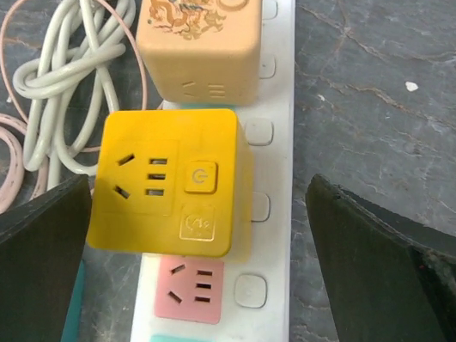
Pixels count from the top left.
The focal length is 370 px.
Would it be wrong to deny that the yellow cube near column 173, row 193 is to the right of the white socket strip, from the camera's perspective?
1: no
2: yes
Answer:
1: no
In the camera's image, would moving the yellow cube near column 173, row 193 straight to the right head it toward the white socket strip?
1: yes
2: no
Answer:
1: yes
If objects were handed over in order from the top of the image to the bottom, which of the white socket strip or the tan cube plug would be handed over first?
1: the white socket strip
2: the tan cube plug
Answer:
2: the tan cube plug
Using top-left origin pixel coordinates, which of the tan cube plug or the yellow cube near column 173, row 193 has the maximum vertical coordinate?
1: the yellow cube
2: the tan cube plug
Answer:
1: the yellow cube
